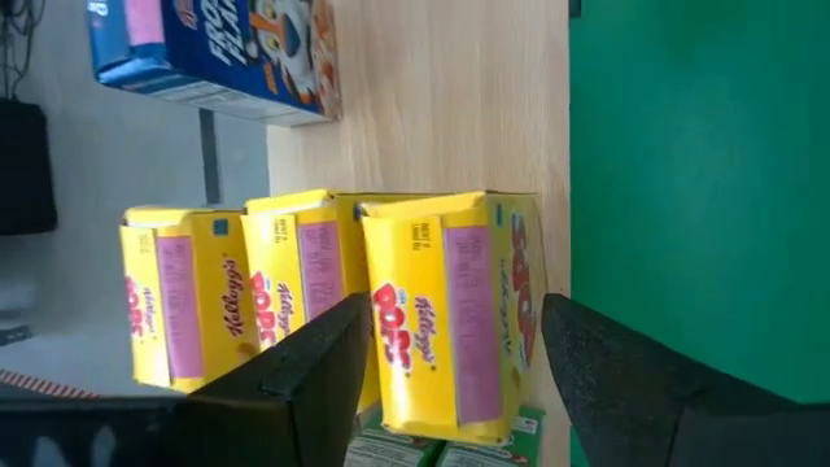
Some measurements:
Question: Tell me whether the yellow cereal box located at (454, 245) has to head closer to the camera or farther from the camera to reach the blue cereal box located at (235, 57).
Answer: farther

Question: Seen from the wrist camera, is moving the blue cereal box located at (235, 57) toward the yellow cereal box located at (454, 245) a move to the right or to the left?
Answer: right

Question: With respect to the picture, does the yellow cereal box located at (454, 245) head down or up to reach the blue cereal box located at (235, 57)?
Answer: up

